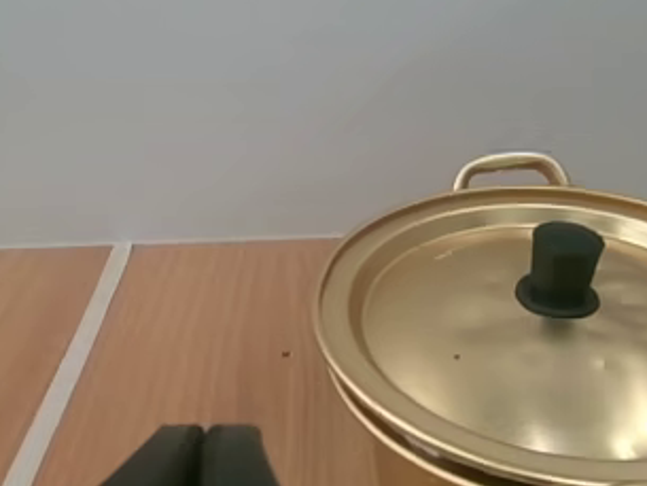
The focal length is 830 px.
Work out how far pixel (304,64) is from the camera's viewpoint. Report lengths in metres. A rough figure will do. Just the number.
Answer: 0.45
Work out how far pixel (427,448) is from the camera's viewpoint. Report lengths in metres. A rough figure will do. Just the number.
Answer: 0.23
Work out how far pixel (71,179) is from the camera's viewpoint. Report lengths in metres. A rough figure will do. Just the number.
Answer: 0.49
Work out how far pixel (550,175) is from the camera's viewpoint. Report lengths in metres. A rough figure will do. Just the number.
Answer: 0.36
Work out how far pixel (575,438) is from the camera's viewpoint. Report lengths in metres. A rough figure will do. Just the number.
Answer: 0.23
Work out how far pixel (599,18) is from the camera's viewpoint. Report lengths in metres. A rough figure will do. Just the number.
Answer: 0.43
